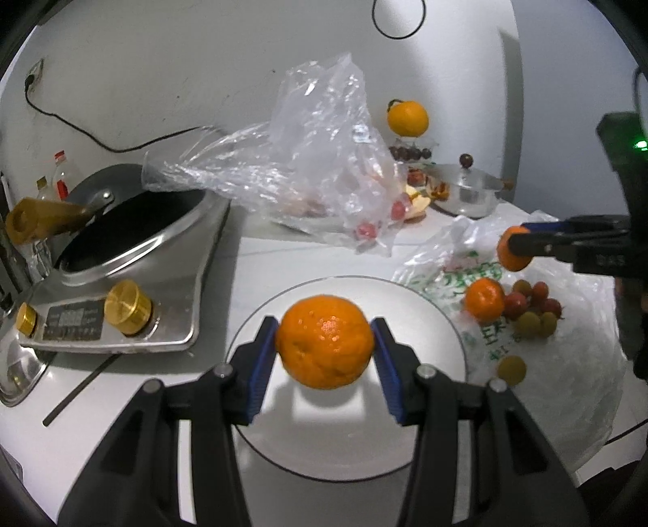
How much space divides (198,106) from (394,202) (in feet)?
1.564

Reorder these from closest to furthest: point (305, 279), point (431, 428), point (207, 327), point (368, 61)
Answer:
1. point (431, 428)
2. point (207, 327)
3. point (305, 279)
4. point (368, 61)

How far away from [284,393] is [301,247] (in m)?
0.224

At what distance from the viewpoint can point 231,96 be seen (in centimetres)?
44.2

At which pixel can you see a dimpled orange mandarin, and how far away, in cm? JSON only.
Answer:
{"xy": [325, 341], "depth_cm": 9.4}

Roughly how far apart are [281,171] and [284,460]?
0.351 metres

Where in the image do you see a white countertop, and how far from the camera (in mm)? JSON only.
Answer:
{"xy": [308, 256], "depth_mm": 335}

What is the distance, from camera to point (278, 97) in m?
0.283

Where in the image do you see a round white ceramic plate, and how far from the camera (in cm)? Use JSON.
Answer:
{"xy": [429, 320], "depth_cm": 19.0}

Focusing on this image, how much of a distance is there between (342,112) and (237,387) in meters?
0.325

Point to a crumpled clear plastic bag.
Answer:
[316, 134]

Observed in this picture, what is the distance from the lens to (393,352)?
0.292 ft

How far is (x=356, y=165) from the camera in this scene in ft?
1.054

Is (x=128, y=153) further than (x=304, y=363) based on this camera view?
Yes

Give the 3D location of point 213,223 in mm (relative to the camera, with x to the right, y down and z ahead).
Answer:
(-124, -43, 260)

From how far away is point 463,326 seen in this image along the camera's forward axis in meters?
0.210

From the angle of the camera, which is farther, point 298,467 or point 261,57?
point 261,57

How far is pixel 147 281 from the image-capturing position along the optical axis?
17.7 cm

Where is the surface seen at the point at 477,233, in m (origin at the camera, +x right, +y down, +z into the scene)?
(0.171, -0.031, 0.232)

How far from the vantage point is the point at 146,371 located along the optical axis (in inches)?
7.26

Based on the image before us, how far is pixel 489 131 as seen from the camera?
0.647m
